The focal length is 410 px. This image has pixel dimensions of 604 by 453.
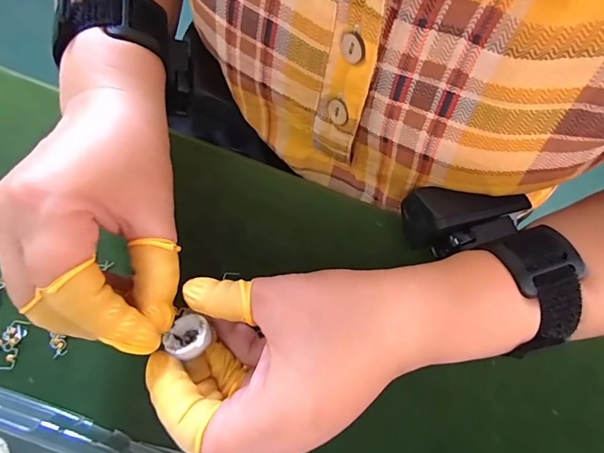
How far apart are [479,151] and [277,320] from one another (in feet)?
0.379

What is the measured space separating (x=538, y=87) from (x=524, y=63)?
0.012 m

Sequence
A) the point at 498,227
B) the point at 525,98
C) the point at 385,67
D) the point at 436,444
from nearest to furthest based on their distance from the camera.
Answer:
the point at 525,98 < the point at 385,67 < the point at 498,227 < the point at 436,444

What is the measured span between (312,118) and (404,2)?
0.079 m

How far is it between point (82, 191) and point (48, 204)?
0.041ft

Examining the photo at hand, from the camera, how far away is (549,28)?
128 mm

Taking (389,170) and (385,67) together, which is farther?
(389,170)

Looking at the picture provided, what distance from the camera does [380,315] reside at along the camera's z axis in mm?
160

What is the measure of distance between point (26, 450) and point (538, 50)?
12.16 inches

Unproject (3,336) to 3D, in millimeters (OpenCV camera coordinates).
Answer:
(-177, 66, 255)

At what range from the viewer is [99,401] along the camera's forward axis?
24.7 cm

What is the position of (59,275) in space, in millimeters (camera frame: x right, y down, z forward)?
(-88, 18, 155)

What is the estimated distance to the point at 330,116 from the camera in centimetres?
20.9

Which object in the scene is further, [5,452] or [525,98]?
[5,452]

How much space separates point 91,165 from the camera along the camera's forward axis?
0.171 metres

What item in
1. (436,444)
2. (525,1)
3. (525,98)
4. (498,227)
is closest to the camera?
(525,1)

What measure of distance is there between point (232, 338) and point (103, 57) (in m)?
0.155

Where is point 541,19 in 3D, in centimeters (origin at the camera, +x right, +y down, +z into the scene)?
(7.7, -6.7, 12.8)

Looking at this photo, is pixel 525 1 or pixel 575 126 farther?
pixel 575 126

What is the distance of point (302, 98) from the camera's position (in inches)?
8.41

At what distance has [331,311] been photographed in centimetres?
16.6

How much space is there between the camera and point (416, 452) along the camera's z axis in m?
0.228

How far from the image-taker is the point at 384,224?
0.257m
